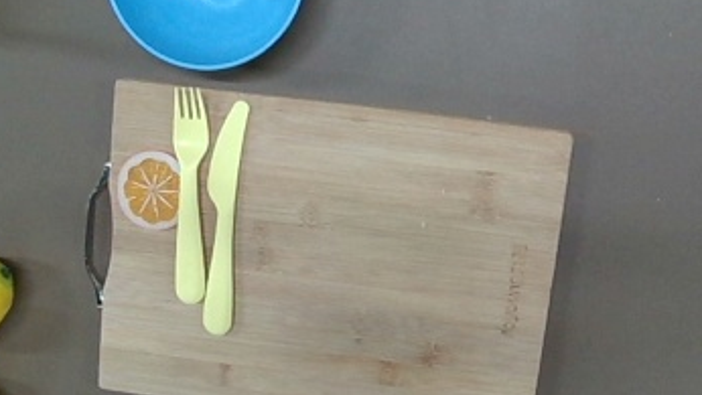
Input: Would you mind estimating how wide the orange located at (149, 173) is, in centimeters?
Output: 4.6
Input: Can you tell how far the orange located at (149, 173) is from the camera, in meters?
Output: 0.571
